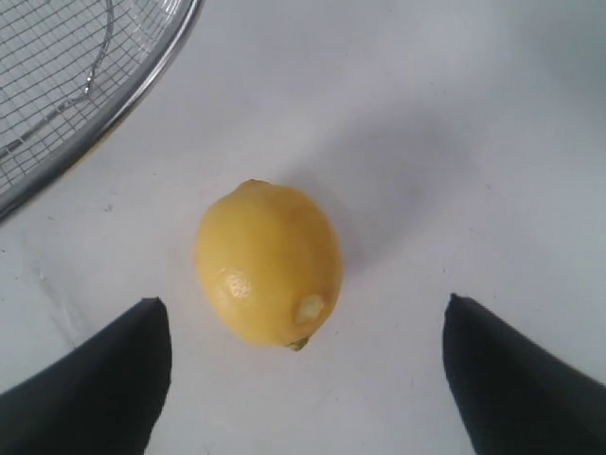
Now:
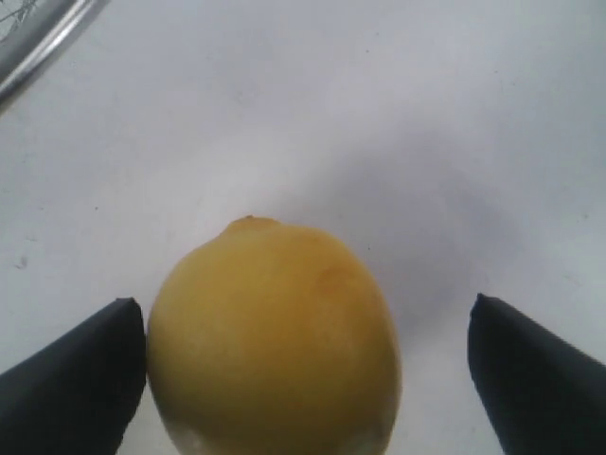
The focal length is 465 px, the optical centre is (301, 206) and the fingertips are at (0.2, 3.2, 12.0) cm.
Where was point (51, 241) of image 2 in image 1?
[126, 194]
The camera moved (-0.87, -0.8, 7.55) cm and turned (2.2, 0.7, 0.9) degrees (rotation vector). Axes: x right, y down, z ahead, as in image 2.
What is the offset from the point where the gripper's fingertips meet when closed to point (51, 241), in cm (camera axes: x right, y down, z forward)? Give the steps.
Same point in image 1: (126, 194)
Lens distortion: small
Corrected for the turn = (126, 194) rotated by (-2.2, -0.7, -0.9) degrees = (119, 215)
Parallax in x = 119 - 51 = 68 px
Pixels from centre = 119 - 301 = -182 px
Depth = (focal length · move right - pixels from centre · move ahead) / parallax = (465 · (-0.87) - (-182) · 7.55) / 68 = (-404.55 - (-1374.1)) / 68 = 969.55 / 68 = 14.3 cm
Right of the camera ≈ -7.6 cm
Down from the camera ≈ 1.0 cm
Offset = (right, down, depth) - fingertips = (-7.6, 1.0, 14.3) - (0.2, 3.2, 12.0) = (-7.8, -2.2, 2.3) cm
Between the fingers? no
